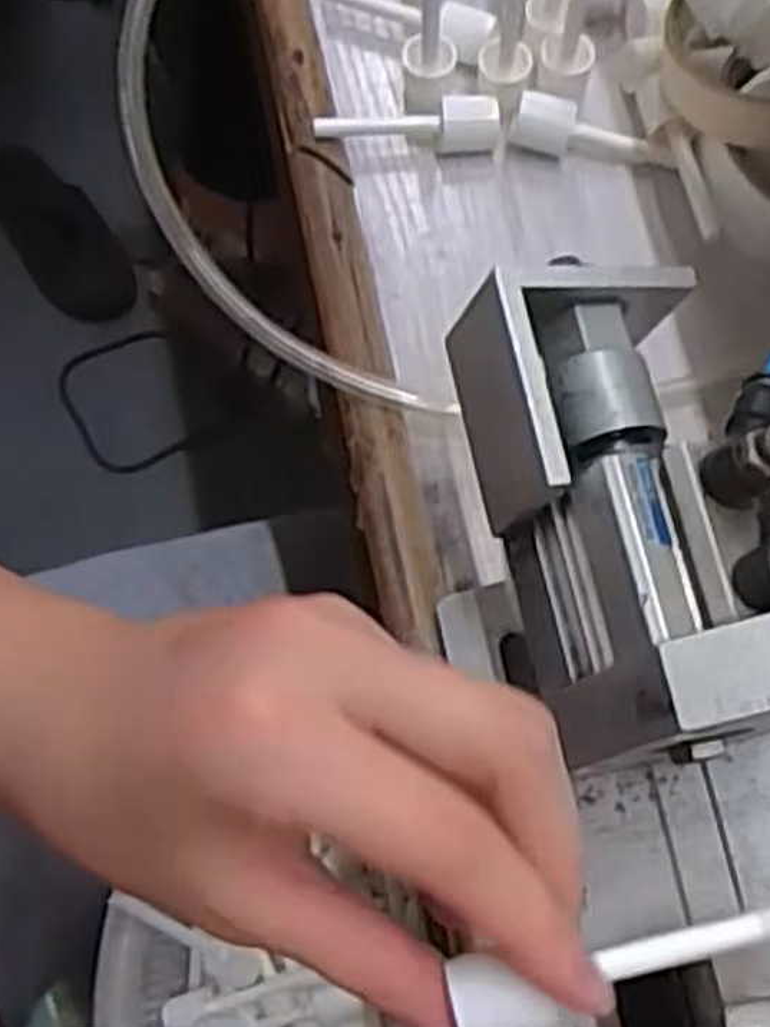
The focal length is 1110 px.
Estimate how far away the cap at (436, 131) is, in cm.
39.3
